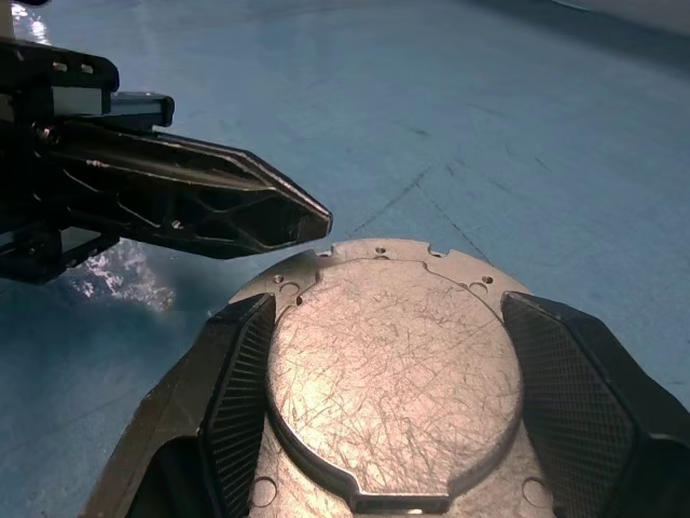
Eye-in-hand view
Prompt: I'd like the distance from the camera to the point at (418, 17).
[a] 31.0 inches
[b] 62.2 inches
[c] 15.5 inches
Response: c

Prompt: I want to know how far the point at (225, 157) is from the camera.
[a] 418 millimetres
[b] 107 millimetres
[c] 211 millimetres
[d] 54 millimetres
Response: b

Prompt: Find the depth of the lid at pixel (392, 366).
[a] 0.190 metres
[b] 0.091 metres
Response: b

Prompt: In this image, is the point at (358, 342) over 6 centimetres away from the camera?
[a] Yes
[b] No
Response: a

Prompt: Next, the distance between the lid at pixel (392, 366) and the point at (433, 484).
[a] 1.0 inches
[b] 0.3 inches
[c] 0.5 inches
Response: a

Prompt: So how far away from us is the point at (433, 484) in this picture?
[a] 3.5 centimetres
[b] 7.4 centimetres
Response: b

